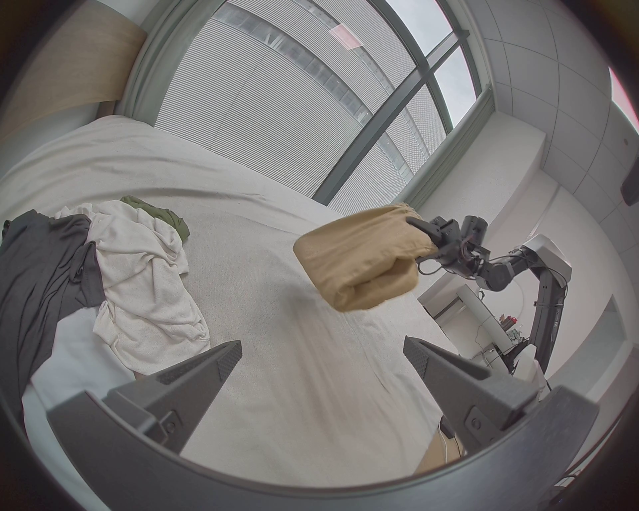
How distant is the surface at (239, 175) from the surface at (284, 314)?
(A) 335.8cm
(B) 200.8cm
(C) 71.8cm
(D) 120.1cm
C
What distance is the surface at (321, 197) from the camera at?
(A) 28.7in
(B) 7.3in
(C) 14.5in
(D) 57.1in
D
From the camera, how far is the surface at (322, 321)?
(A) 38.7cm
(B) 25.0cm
A
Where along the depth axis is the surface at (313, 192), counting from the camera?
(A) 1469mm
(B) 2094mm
A
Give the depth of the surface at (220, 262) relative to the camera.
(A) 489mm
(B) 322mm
B
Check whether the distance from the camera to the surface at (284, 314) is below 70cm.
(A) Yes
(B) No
A
